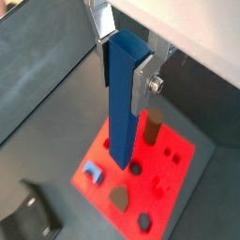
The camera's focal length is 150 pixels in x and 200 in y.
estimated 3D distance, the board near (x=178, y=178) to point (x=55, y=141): 364 millimeters
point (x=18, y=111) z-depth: 475 millimeters
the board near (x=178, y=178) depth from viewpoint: 353 millimeters
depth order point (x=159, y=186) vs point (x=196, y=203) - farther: Point (x=196, y=203)
